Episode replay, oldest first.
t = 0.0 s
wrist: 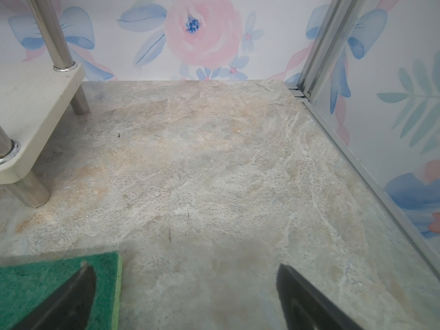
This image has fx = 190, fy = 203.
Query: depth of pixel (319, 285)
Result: Depth: 0.184 metres.
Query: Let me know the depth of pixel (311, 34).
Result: The depth is 0.411 metres.
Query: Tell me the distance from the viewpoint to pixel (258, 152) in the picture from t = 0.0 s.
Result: Looks like 0.282 metres.
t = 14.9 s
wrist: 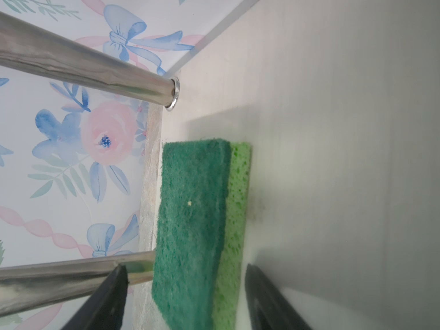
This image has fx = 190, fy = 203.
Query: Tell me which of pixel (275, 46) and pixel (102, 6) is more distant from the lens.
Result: Pixel (102, 6) is more distant.
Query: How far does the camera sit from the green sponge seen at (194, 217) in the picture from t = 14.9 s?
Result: The camera is 0.111 metres from the green sponge seen at (194, 217) in the picture from t = 14.9 s.
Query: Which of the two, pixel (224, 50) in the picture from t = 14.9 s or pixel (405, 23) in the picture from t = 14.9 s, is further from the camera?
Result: Pixel (224, 50) in the picture from t = 14.9 s is deeper.
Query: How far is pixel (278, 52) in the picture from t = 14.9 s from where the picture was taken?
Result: Somewhere near 0.102 metres.
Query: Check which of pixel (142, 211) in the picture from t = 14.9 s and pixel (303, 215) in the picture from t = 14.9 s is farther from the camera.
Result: My answer is pixel (142, 211) in the picture from t = 14.9 s.
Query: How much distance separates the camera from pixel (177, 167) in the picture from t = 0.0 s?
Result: The depth is 0.241 metres.
